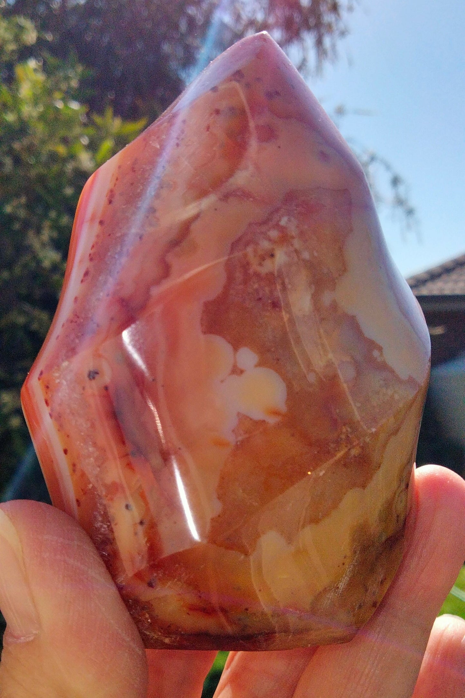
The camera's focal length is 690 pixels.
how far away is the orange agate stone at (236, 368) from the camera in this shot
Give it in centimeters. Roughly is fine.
11 cm
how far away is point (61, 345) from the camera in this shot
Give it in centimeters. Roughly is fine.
11 cm
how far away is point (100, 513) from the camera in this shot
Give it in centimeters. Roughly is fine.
11 cm
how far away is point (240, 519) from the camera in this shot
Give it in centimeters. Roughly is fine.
11 cm
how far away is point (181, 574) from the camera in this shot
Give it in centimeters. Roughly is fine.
11 cm
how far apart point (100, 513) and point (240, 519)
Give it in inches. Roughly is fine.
1 in
